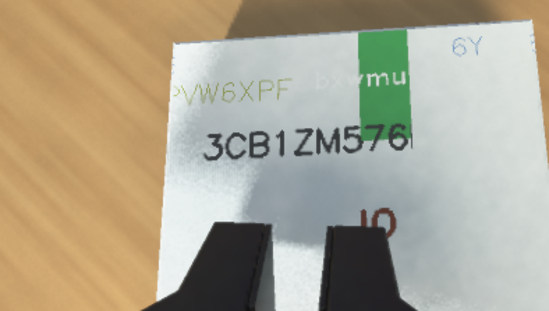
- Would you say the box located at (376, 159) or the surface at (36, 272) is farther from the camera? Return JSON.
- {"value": "surface at (36, 272)"}
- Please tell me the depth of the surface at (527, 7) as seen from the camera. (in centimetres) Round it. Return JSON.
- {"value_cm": 16}
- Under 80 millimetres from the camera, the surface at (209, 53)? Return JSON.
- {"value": false}
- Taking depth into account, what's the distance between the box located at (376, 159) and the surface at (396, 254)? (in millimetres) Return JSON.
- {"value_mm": 17}
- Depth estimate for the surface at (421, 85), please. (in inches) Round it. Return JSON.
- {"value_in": 5}
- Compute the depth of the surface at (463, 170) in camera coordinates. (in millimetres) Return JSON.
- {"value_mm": 132}
